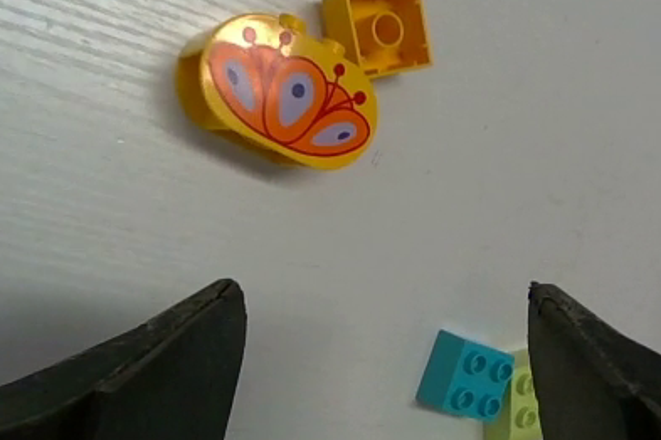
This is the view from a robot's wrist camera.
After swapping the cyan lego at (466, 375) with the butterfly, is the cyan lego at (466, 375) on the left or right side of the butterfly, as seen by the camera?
left
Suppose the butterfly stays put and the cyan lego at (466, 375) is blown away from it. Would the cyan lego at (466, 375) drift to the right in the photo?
yes
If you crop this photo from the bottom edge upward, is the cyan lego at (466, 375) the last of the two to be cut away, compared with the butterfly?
no
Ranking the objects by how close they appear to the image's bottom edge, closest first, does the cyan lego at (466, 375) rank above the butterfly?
yes
